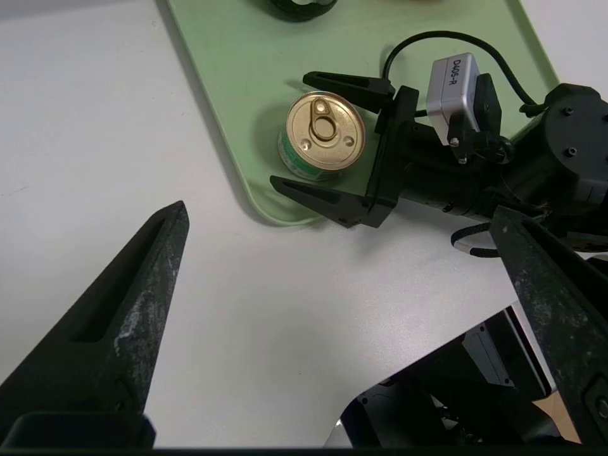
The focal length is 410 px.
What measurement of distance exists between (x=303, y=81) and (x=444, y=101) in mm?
146

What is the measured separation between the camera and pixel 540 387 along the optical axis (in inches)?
19.38

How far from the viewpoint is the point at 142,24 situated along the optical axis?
1.094 ft

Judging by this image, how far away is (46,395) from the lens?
2.56 inches

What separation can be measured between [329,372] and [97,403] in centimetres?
27.1

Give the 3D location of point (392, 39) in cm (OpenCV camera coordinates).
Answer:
(8.9, -18.8, 40.6)

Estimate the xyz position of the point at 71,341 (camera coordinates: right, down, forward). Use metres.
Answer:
(-0.042, 0.021, 0.074)

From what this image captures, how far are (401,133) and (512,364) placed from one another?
1.158 feet

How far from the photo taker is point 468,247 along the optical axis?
0.367m

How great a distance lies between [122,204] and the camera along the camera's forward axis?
0.985ft

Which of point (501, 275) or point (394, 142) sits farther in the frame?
point (501, 275)

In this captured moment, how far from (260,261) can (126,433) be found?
261 millimetres

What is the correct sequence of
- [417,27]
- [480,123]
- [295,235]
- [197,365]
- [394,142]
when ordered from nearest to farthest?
[480,123]
[197,365]
[394,142]
[295,235]
[417,27]

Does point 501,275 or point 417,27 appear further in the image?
point 417,27

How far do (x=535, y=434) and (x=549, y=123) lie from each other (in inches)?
10.70

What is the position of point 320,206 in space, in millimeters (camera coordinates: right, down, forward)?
(13, -16, 315)

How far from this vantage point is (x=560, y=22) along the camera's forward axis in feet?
1.614

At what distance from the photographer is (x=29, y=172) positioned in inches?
11.28

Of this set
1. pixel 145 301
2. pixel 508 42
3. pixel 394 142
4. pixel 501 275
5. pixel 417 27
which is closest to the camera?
pixel 145 301

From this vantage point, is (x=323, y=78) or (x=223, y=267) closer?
(x=223, y=267)

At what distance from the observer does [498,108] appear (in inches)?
11.10

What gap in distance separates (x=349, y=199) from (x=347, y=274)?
0.067m

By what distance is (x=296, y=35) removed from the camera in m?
0.372
